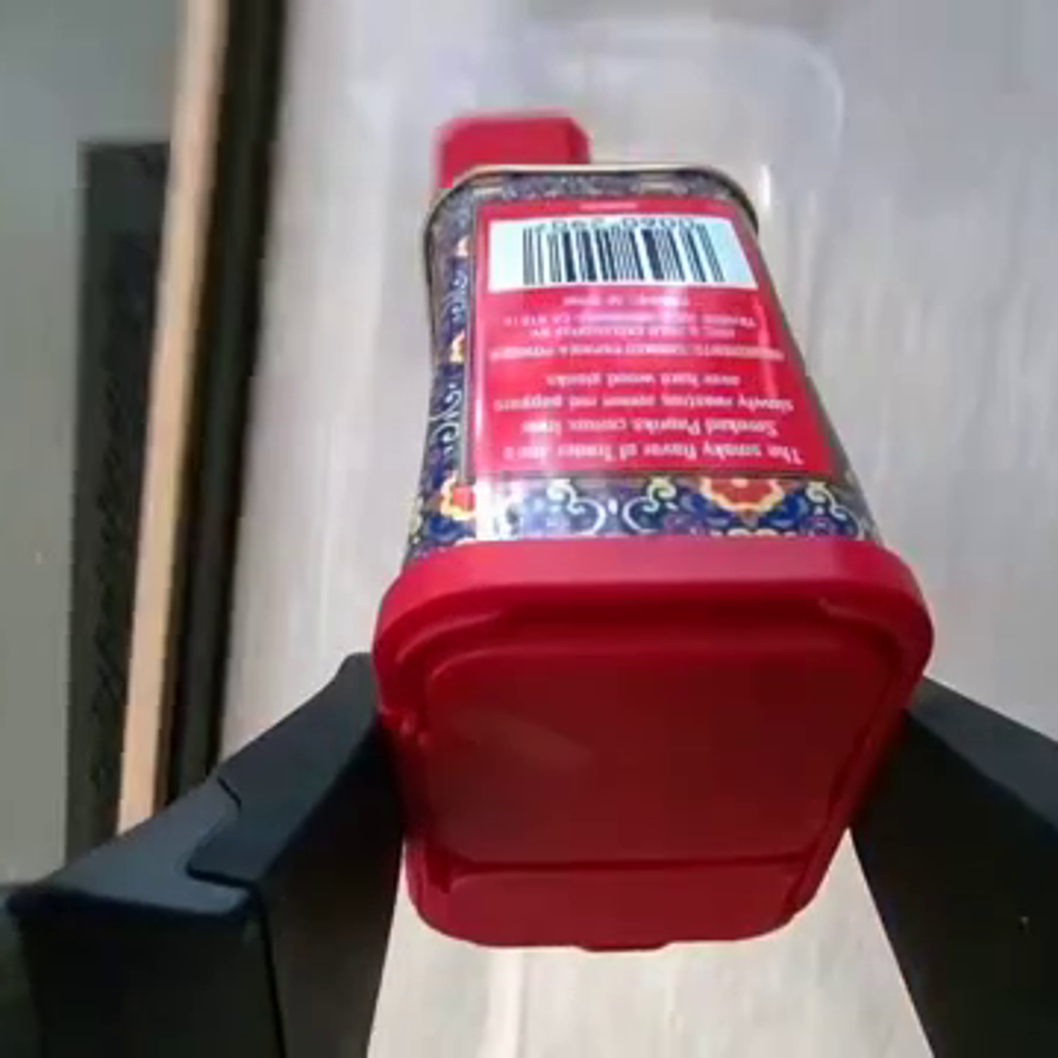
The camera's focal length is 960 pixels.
Determine whether the red paprika tin is wider than 9 cm.
(a) Yes (b) No
-> (b)
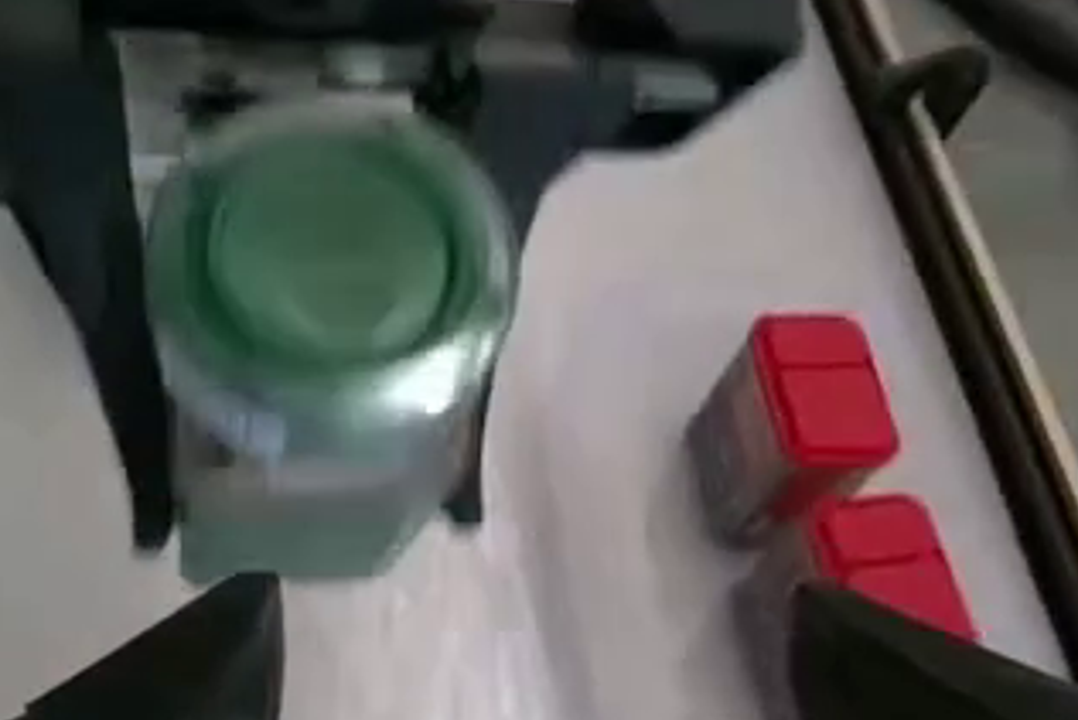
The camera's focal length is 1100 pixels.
Determine whether the upright green-lidded jar is wider than 3 cm.
(a) Yes (b) No
-> (a)
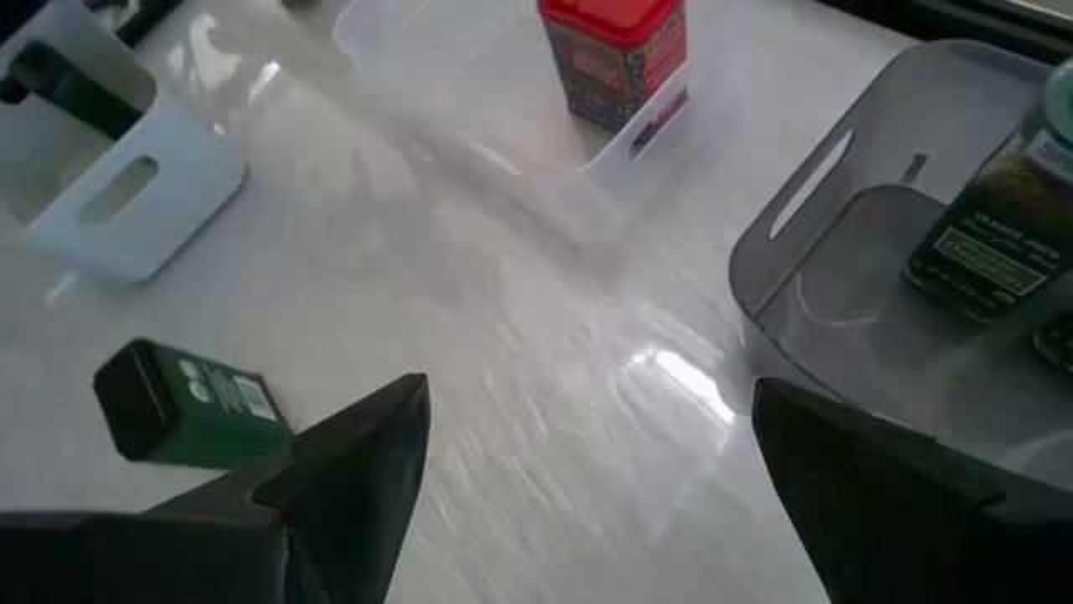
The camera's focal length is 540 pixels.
Determine whether the dark tin is wider than 3 cm.
(a) Yes (b) No
-> (a)
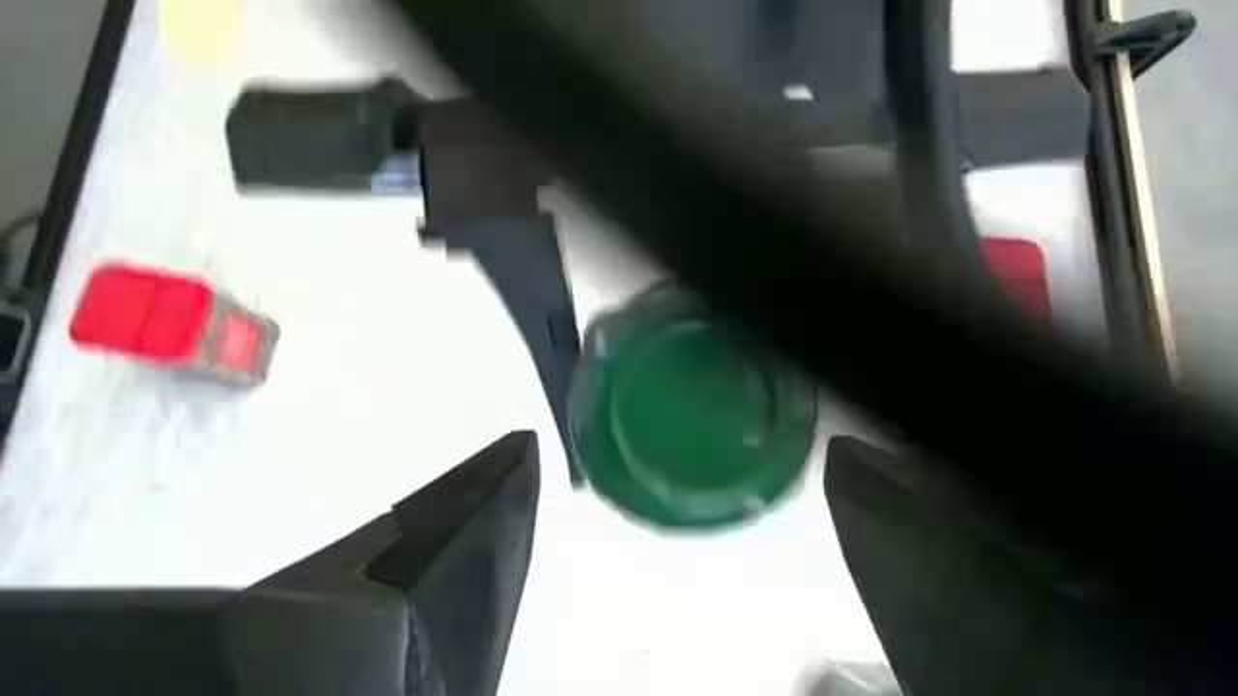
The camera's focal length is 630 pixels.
Determine whether the green lid is wider than 3 cm.
(a) No (b) Yes
-> (b)
